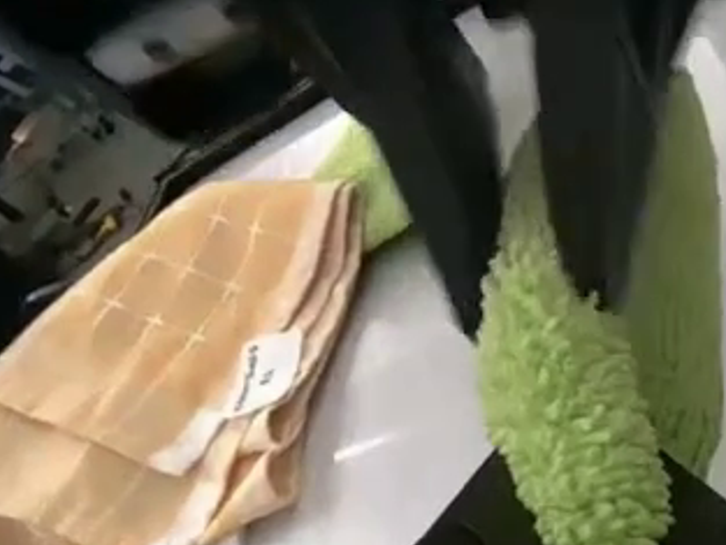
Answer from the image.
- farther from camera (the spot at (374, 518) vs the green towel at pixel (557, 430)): spot at (374, 518)
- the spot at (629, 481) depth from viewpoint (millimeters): 76
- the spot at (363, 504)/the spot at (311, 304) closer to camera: spot at (363, 504)
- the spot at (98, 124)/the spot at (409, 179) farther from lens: spot at (98, 124)
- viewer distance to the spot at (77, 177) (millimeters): 4582
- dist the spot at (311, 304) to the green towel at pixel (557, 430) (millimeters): 314
